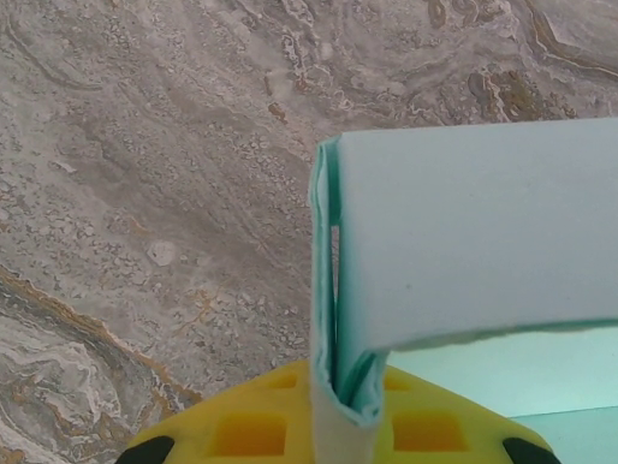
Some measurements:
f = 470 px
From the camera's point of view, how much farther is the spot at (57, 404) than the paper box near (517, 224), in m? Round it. 0.10 meters
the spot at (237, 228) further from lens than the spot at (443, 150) yes
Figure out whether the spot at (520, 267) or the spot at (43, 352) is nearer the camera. the spot at (520, 267)
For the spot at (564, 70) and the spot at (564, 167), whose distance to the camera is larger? the spot at (564, 70)
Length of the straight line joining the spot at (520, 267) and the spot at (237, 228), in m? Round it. 0.15 meters
